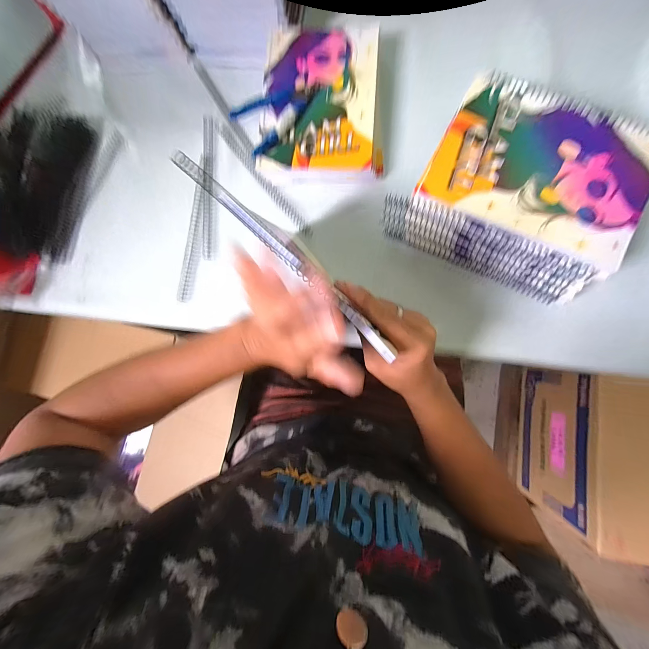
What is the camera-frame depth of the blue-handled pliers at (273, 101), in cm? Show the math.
Edges: (229, 119), (318, 89)
Real size parallel to the image plane ~ 11.8 cm
Apparent size = sqrt((318 - 229)**2 + (119 - 89)**2) = 94 px
Focal length ~ 280 px
Distance = focal length * real size / apparent size = 280 * 11.8 / 94 = 35.1 cm
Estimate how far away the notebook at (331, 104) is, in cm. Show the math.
Edges: (319, 29), (320, 179)
Real size parallel to the image plane ~ 19.8 cm
Apparent size = sqrt((320 - 319)**2 + (179 - 29)**2) = 150 px
Distance = focal length * real size / apparent size = 280 * 19.8 / 150 = 37.0 cm
